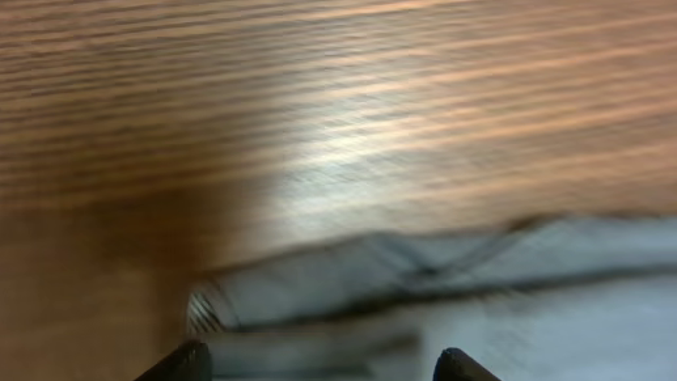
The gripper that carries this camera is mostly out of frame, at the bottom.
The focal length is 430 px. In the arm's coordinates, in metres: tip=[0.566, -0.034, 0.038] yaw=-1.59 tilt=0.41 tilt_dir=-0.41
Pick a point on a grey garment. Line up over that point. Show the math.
Grey garment: pixel (591, 304)
Spot straight below the gripper: (302, 310)
Gap right in the image ≈ 0.105 m
Gap up in the image ≈ -0.002 m
Image right, in the arm's axes = (cos(yaw), sin(yaw)) = (cos(-1.59), sin(-1.59)) = (-0.019, -1.000)
Image up, in the arm's axes = (-sin(yaw), cos(yaw)) = (1.000, -0.019)
Move = gap right × image right + gap up × image up = 0.105 × (-0.019, -1.000) + (-0.002) × (1.000, -0.019) = (-0.004, -0.105) m
Target = tip + move = (0.566, -0.034) + (-0.004, -0.105) = (0.562, -0.139) m
Distance to move = √((-0.004)² + (-0.105)²) = 0.105 m
Lined up to begin with (within 0.02 m)? 0.105 ≥ 0.02, so no
